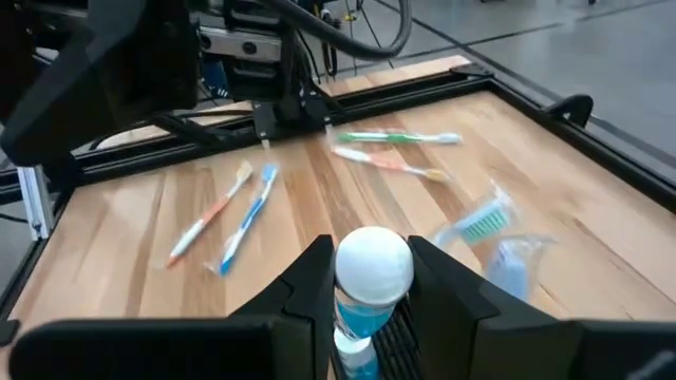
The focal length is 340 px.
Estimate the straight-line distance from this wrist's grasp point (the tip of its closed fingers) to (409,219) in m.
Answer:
0.311

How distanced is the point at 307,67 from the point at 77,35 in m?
0.450

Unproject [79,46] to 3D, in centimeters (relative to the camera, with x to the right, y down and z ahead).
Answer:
(-8.7, -4.9, 11.4)

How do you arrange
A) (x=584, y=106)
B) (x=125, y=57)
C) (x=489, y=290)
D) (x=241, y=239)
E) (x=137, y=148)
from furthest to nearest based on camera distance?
1. (x=137, y=148)
2. (x=584, y=106)
3. (x=241, y=239)
4. (x=125, y=57)
5. (x=489, y=290)

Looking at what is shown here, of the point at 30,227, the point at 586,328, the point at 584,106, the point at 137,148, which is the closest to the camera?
the point at 586,328

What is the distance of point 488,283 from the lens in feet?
0.233

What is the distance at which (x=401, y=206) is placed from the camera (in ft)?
1.406

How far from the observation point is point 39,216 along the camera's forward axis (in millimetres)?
455

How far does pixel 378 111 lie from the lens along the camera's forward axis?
60.2 centimetres

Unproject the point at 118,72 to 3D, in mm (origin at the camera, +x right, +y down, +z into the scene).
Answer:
(-83, -45, 128)

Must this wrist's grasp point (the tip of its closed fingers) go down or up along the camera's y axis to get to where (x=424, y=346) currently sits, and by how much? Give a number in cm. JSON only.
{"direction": "down", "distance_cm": 2.0}

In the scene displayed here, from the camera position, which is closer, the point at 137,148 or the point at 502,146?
the point at 502,146

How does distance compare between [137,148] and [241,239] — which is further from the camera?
[137,148]

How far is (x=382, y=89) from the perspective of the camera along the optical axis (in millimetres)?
644

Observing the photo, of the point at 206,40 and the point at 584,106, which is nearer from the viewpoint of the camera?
the point at 206,40

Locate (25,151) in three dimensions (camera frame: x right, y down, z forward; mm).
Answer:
(-92, -12, 100)

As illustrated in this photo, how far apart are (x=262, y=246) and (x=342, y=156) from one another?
192 mm

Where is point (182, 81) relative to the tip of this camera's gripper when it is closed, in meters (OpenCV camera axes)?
(-0.080, -0.068, 0.044)

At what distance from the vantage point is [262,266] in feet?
1.247

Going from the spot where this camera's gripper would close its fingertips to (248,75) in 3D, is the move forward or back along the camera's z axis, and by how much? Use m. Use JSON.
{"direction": "forward", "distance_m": 0.062}

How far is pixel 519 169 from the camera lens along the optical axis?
45.7 cm

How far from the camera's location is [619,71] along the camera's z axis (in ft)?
8.255

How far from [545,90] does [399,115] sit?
7.792ft

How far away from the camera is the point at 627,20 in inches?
126.80

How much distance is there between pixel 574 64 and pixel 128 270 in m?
3.286

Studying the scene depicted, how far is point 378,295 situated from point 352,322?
24 mm

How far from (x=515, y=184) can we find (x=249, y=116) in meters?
0.444
